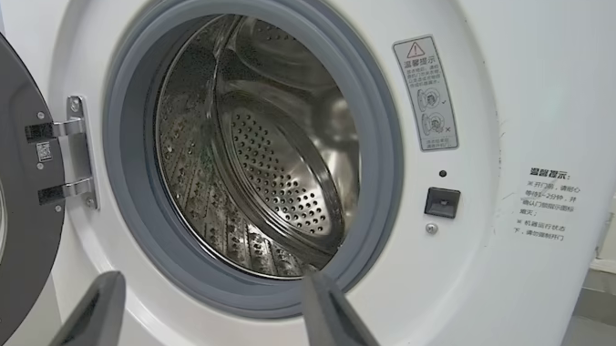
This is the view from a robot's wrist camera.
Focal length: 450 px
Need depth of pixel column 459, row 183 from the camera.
Approximately 0.363 metres.
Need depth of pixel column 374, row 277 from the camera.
Approximately 0.408 metres.
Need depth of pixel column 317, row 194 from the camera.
Approximately 0.769 metres.
